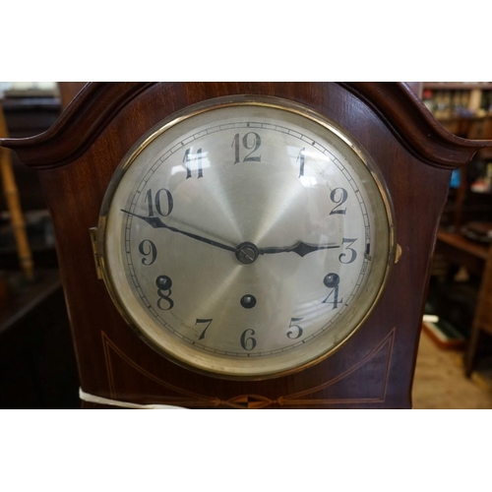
<question>I need the width of the silvered clock dial. Roughly is fine.</question>
<answer>roughly 20 cm</answer>
<question>For this image, determine the depth of the silvered clock dial. Roughly is fine.</question>
<answer>roughly 35 cm</answer>
<question>How broad is the black hour hand at (297, 249)? Roughly is fine.</question>
<answer>roughly 1 cm</answer>
<question>How wide should I open the fingers to get around the brass bezel? Roughly is fine.</question>
<answer>roughly 20 cm</answer>
<question>How far is the black hour hand at (297, 249) from the brass bezel at (222, 104)? Roughly is fine.</question>
<answer>roughly 11 cm</answer>
